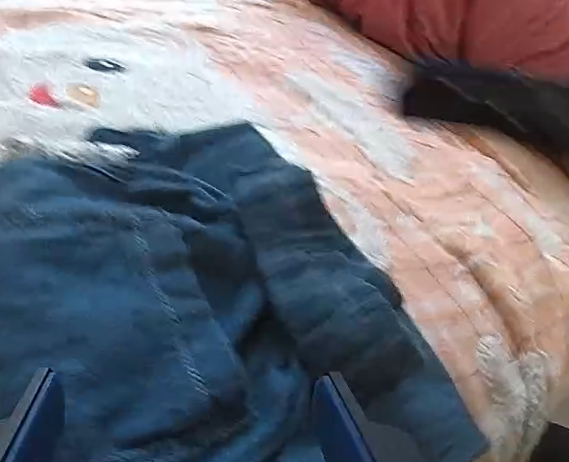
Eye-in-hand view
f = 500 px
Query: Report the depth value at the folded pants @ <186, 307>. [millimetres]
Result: Roughly 159 millimetres from the viewpoint.
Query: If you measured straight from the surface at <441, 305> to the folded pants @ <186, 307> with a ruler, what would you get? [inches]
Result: Roughly 7.4 inches in a straight line.
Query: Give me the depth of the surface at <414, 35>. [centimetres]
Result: Its depth is about 79.2 centimetres.
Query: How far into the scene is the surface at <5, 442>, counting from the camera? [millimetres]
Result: Approximately 76 millimetres.
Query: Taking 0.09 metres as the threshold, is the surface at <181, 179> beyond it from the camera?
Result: yes
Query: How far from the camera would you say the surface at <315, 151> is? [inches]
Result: It's 15.8 inches away.
